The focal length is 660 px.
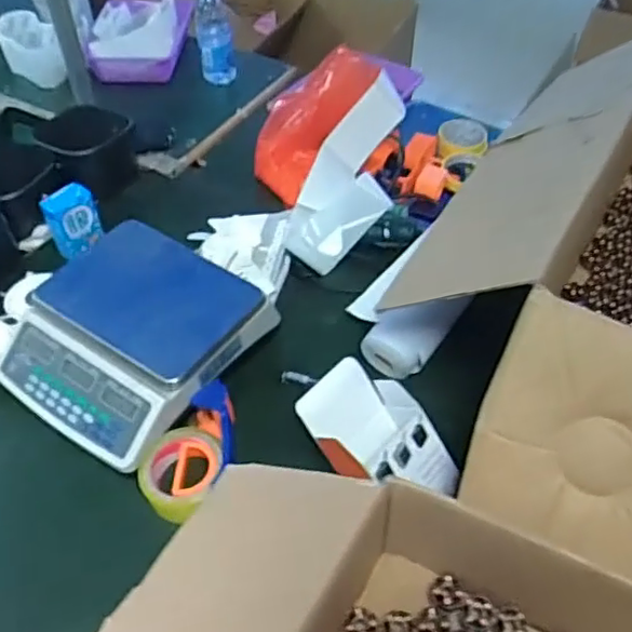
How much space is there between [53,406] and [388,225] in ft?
1.761

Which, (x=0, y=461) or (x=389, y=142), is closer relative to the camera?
(x=0, y=461)

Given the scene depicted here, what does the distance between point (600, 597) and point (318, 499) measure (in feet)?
0.751

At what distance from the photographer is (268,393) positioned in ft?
3.012

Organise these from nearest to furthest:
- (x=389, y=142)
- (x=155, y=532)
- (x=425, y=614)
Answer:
(x=425, y=614), (x=155, y=532), (x=389, y=142)

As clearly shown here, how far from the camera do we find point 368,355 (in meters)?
0.883

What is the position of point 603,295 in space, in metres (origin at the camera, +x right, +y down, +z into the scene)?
(0.383, -0.027, 0.869)

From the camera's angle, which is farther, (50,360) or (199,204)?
(199,204)

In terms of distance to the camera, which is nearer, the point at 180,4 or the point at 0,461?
the point at 0,461

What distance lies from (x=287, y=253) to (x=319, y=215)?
0.075 metres

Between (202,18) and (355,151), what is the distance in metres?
0.479

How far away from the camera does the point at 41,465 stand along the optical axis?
816mm

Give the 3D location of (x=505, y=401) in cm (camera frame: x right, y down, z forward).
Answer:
(17.8, 8.0, 61.6)

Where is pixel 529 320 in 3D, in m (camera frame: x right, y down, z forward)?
(0.193, 0.004, 0.589)

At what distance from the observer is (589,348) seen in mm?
565

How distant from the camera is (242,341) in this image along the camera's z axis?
86.4 centimetres

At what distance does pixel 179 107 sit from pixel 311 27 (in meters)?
0.687

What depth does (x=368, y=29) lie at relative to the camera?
180.8 centimetres

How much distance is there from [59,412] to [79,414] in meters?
0.029

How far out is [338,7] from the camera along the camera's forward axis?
6.115 ft

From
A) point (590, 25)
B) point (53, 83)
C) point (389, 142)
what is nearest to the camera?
point (389, 142)

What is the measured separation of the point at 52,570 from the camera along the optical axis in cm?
73.0

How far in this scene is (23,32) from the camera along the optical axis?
1.489 metres
